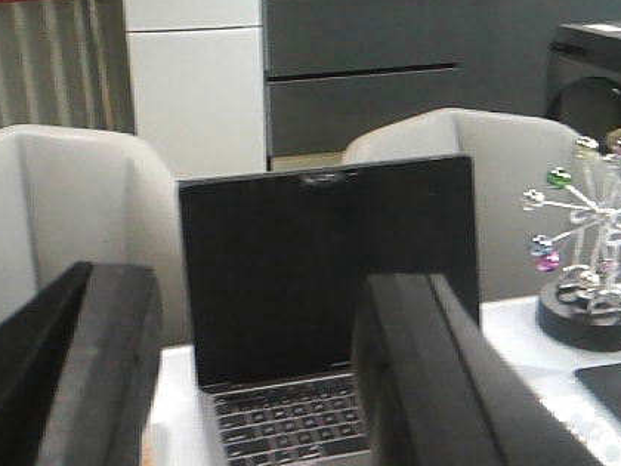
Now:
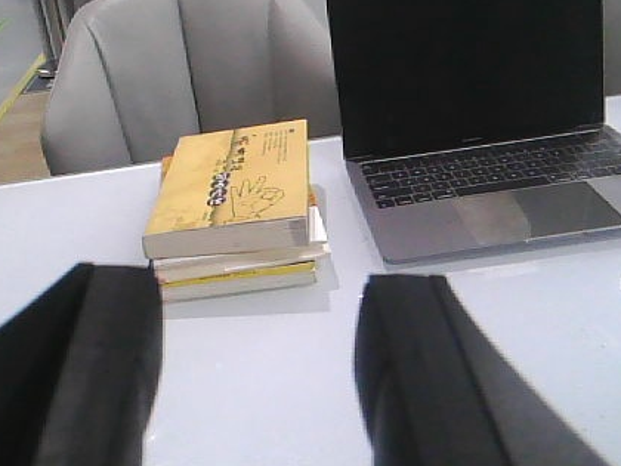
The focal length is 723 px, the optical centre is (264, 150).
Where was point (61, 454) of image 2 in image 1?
on the gripper
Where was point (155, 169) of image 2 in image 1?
out of view
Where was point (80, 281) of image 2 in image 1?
on the gripper
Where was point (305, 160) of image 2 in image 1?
hidden
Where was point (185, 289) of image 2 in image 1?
out of view
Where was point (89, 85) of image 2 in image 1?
out of view
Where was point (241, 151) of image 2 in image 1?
hidden
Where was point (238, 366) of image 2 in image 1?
out of view
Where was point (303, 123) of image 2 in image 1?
hidden
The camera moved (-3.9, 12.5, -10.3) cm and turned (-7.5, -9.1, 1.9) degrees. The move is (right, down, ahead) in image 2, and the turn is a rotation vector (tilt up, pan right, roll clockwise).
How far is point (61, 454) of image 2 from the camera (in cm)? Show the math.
Same point in image 1: it moves with the camera, so can't triangulate
Estimated depth ≈ 7.8 cm
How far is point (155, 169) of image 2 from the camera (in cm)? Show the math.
Same point in image 1: out of view, so can't triangulate
Estimated depth ≈ 89.2 cm
